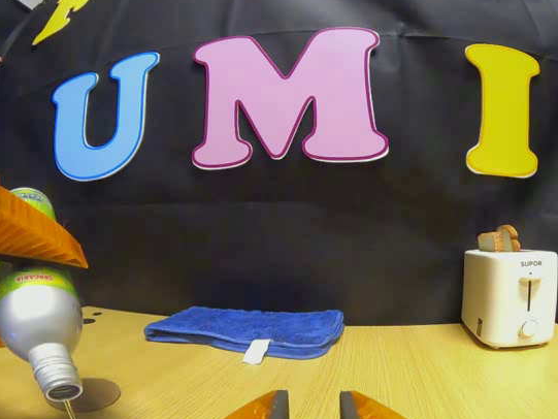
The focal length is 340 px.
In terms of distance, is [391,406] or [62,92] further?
[62,92]

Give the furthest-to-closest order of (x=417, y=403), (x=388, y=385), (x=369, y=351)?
(x=369, y=351) > (x=388, y=385) > (x=417, y=403)

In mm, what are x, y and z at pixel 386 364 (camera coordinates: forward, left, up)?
(404, -151, -250)

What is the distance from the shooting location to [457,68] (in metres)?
0.531

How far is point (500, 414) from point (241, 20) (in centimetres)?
87.0

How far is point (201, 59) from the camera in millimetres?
635

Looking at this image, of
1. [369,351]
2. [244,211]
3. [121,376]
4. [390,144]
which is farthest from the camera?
[244,211]

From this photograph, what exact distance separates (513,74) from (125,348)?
947mm

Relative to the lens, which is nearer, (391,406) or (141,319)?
(391,406)

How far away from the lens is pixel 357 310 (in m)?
0.629

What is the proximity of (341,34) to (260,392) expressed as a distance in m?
0.711

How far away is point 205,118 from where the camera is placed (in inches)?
25.44

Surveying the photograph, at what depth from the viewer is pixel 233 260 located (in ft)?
2.200

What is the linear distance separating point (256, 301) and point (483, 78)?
2.309 feet

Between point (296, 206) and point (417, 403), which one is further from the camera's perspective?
point (296, 206)

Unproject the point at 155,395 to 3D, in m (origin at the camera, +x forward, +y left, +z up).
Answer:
(0.317, 0.157, -0.244)

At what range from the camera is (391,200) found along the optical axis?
0.598 metres

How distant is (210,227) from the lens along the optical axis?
671mm

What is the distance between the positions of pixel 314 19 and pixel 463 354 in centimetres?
76.4

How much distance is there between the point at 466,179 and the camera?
21.96 inches

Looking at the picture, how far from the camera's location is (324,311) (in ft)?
2.119

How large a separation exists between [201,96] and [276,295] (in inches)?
19.60

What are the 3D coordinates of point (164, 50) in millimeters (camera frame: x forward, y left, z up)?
(652, 270, 424)
